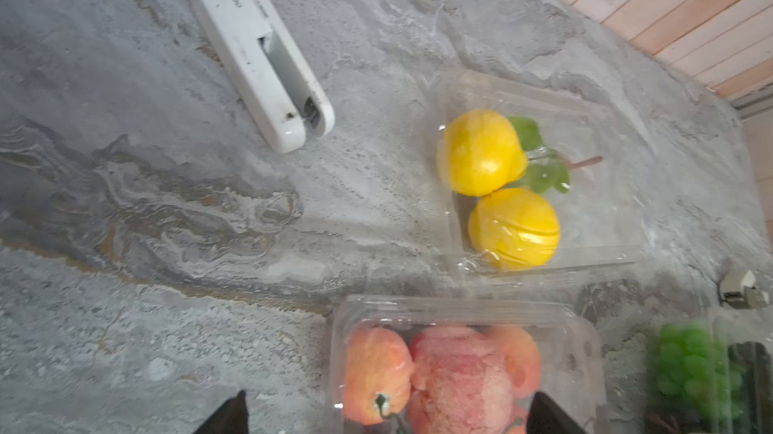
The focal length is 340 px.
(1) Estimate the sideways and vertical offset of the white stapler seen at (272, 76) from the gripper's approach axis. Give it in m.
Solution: 0.066m left and 0.068m up.
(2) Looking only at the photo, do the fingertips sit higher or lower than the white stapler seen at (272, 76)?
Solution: Lower.
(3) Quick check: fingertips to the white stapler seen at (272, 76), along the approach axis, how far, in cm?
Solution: 14.7cm.
